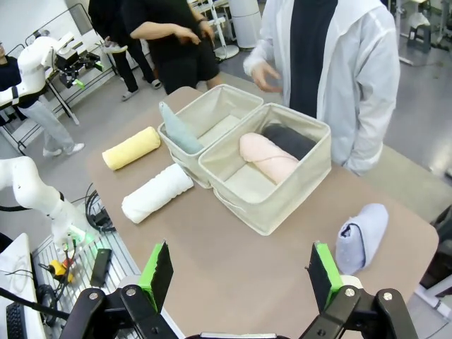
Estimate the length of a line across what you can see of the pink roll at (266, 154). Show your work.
Real span ≈ 7.5 cm
Opposite edges: (257, 167), (274, 144)
Span in the image = sqrt((274 - 257)^2 + (167 - 144)^2) = 29 px
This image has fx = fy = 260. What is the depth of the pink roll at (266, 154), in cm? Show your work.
Depth = focal length * real span / span in the image = 260 * 7.5 / 29 = 67.2 cm
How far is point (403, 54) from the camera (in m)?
2.434
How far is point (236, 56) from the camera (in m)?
3.112
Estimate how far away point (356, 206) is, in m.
0.593
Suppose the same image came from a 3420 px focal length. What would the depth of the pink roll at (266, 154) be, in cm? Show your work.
Depth = focal length * real span / span in the image = 3420 * 7.5 / 29 = 884.5 cm
